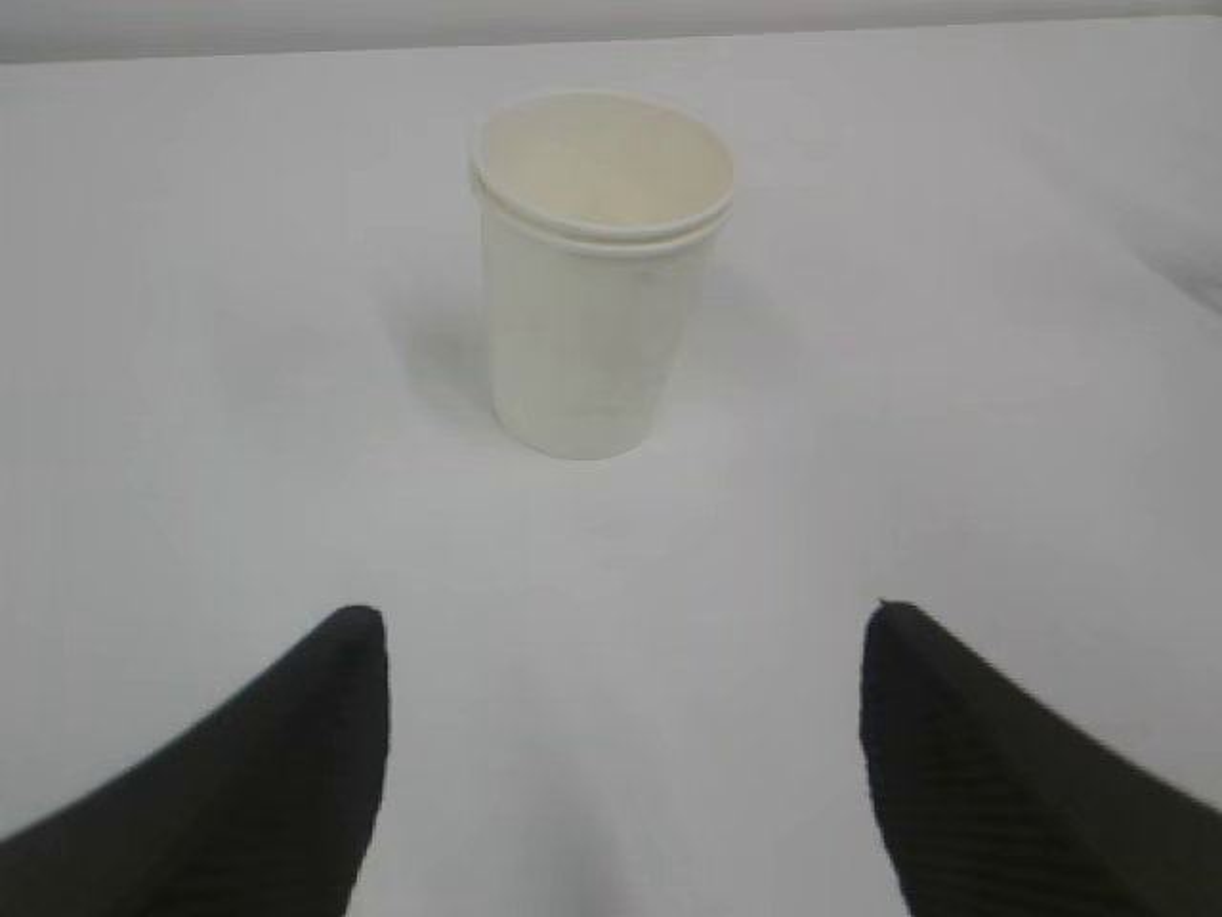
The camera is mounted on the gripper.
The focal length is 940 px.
The white paper cup at column 604, row 190 is approximately 57 mm in width.
The real-world length of the white paper cup at column 604, row 190 comes to approximately 103 mm.
